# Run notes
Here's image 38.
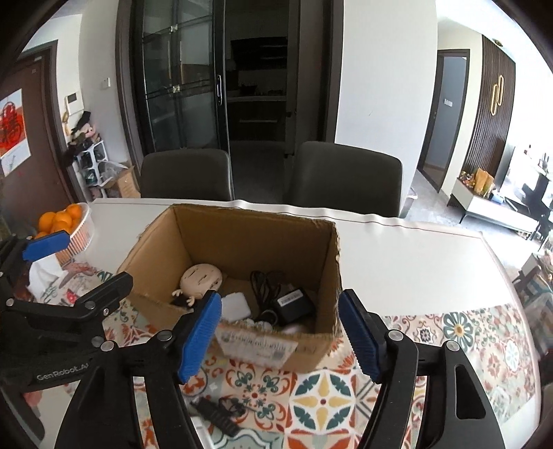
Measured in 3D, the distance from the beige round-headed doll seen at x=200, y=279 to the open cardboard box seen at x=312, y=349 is 8.4 in.
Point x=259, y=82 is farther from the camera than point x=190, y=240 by 87.2 in.
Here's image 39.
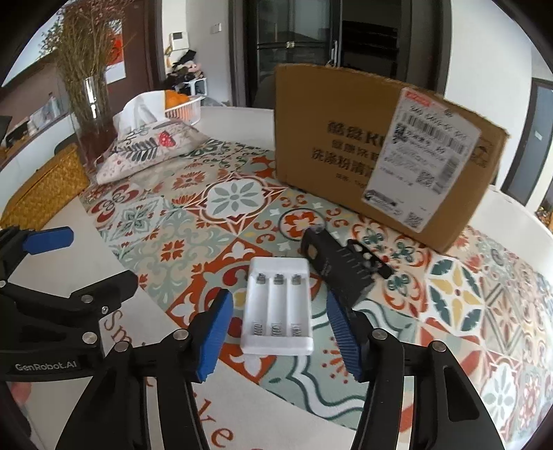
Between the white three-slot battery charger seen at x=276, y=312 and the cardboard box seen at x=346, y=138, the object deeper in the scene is the cardboard box.
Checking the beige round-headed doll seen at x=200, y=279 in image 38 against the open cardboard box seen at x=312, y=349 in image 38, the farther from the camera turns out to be the beige round-headed doll.
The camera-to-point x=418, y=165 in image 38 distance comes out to 112.8 in.
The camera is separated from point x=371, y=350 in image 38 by 3.0 in.
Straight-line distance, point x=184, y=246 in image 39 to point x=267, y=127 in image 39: 14.8 in.
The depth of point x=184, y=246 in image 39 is 7.9 in.
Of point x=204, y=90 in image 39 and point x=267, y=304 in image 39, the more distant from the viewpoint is point x=204, y=90 in image 39.
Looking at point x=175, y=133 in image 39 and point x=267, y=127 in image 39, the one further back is point x=267, y=127 in image 39.
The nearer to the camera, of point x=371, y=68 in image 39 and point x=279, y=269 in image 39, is point x=279, y=269 in image 39.
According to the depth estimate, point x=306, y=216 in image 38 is 20.4 in from the camera.
